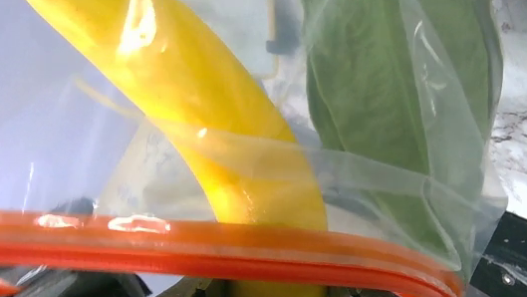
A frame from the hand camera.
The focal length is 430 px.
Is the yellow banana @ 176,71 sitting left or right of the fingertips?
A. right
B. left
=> B.
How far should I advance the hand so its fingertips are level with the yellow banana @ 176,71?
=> 13 millimeters
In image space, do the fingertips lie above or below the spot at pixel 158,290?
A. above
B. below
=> A.
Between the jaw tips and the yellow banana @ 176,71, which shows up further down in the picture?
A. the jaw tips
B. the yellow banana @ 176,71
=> A.
